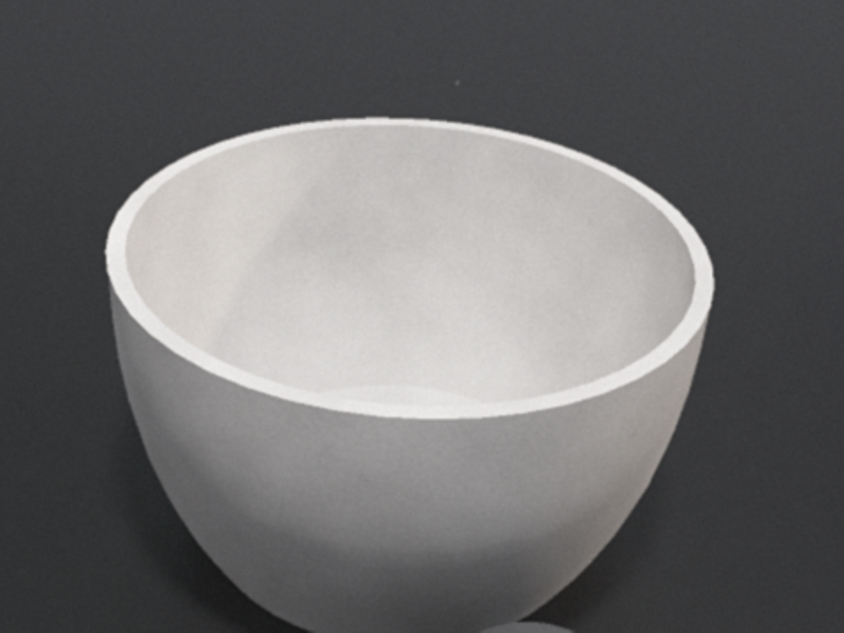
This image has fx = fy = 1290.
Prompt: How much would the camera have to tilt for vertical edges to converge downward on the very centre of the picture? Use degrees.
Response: 58°

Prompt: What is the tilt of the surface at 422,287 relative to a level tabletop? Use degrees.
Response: 74°

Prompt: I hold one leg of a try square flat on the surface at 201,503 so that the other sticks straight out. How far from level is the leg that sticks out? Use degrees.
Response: 12°

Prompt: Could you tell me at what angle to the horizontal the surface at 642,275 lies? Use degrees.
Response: 86°

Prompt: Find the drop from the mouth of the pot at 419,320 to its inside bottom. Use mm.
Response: 68 mm

